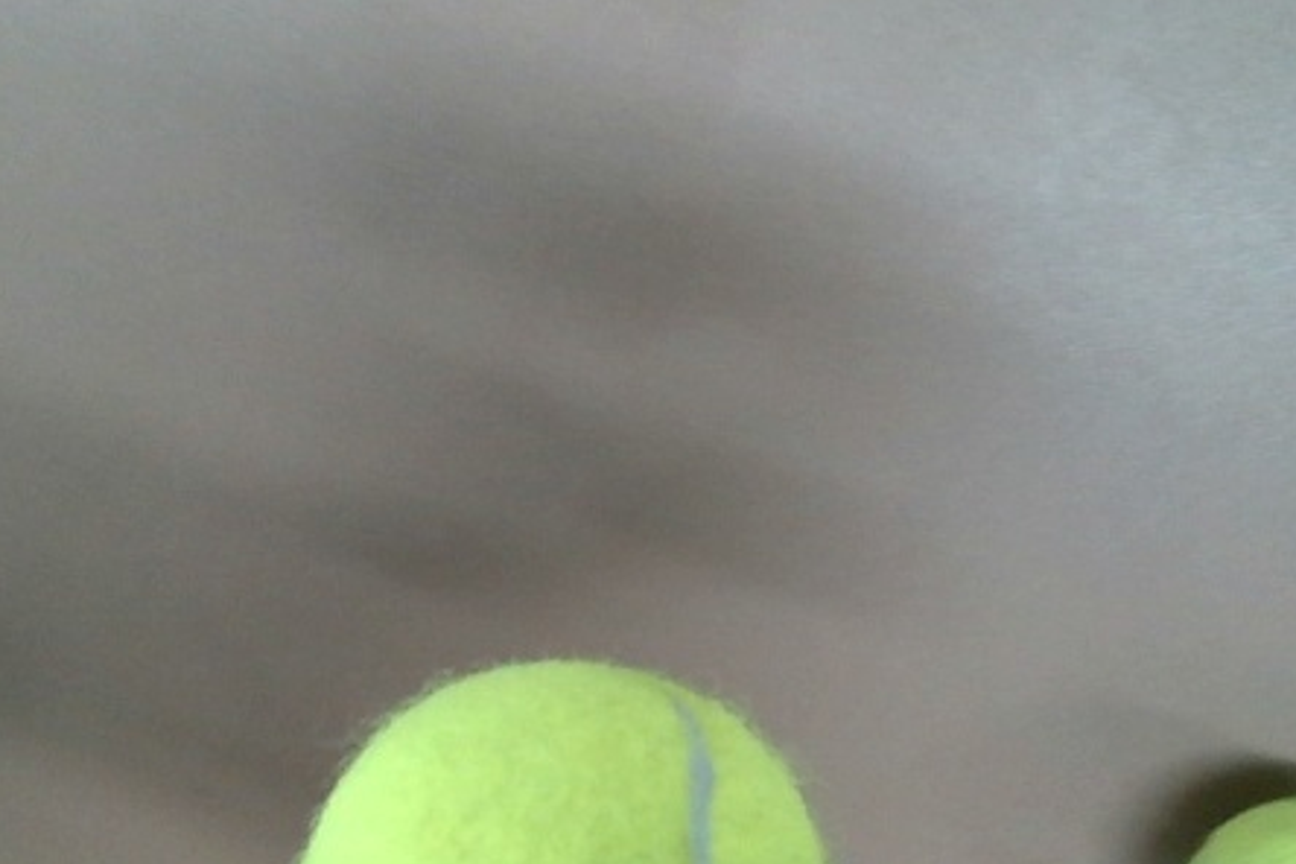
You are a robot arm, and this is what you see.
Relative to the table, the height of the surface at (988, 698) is 0 millimeters.
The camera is 303 millimeters above the table.
